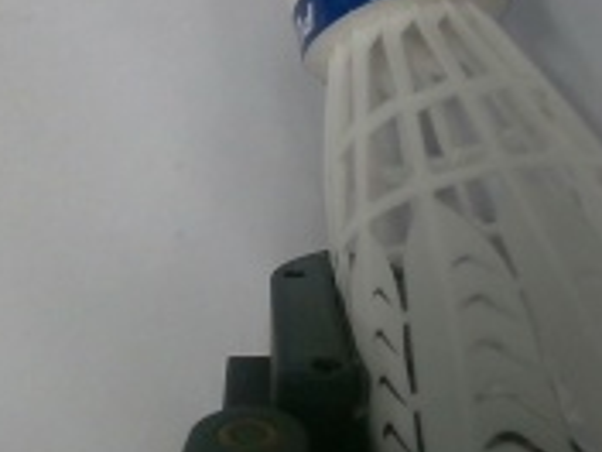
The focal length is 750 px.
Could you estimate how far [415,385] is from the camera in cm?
6.8

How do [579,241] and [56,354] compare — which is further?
[56,354]

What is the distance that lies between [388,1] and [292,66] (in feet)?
0.15

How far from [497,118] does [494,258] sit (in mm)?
12

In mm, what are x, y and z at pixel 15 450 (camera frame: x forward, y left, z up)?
(122, 49, -38)

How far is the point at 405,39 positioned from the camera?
0.07m

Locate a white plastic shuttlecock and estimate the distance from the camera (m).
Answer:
[497, 296], 0.064 m

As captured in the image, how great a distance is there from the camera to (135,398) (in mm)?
120

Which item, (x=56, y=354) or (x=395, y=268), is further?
(x=56, y=354)

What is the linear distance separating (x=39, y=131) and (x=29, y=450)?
5.4cm

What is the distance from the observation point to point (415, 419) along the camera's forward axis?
0.223 feet

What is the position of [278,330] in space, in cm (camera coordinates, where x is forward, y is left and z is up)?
(7.9, 0.2, -1.1)

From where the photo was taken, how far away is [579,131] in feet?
0.22

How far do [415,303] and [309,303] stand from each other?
18mm

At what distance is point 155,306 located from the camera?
0.12 meters

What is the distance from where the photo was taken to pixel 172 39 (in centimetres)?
11.5

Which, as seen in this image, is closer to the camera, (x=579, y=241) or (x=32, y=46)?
(x=579, y=241)

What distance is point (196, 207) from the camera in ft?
0.38
